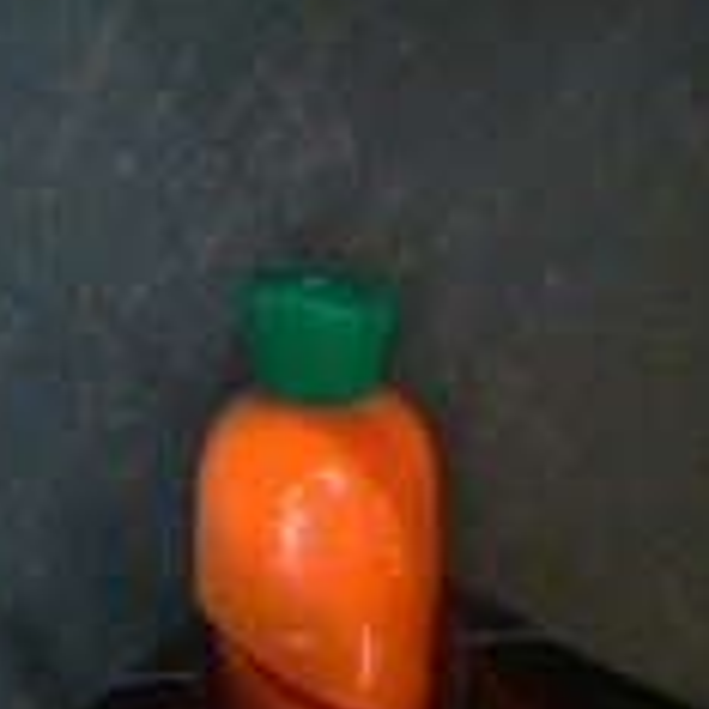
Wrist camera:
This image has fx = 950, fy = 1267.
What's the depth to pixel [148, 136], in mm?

approx. 160 mm

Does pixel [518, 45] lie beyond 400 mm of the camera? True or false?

false

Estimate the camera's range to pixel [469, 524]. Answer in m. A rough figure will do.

approx. 0.17 m

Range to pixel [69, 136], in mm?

approx. 159 mm

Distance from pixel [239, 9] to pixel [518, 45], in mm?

approx. 46 mm

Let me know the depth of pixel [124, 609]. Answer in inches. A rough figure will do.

approx. 7 in

